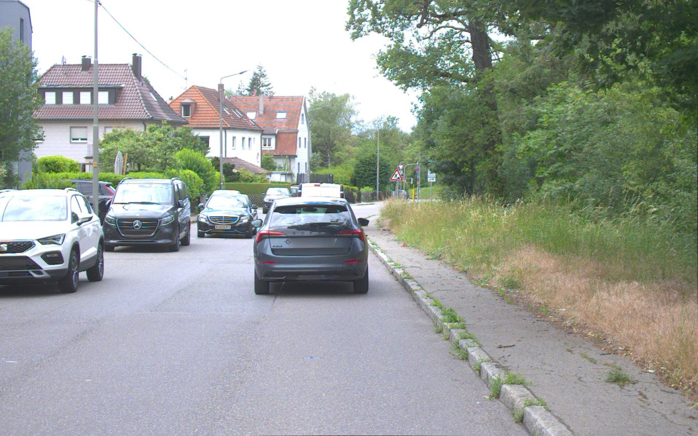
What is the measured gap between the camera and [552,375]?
33.9ft

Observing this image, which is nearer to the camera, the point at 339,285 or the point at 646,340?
the point at 646,340

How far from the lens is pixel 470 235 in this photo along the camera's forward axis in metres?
26.0

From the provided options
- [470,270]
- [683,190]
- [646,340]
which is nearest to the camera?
[646,340]

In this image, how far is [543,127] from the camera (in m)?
38.0

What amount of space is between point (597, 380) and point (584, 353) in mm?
1777

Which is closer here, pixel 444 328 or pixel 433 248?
pixel 444 328

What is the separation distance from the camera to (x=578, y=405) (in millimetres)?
8906

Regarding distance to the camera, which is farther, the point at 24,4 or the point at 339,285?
the point at 24,4

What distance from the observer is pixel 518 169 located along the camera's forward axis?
143 ft

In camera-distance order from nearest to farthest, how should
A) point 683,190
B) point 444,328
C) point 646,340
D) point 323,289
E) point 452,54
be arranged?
point 646,340 → point 444,328 → point 323,289 → point 683,190 → point 452,54

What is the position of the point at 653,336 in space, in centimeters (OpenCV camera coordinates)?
(278, 111, 1128)

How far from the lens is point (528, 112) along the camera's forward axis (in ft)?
132

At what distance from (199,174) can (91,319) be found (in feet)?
156

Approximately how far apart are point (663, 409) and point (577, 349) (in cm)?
335

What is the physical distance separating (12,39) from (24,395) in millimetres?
52323

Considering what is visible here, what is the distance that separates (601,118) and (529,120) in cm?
706

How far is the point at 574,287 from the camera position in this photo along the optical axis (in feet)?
53.2

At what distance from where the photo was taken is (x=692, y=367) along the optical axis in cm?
958

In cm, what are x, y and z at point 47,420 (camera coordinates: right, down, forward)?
(-208, 143, 867)

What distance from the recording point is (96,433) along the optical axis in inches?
324

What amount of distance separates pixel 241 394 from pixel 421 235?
92.7ft

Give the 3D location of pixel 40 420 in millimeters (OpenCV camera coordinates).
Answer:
(-2170, 1454, 8820)
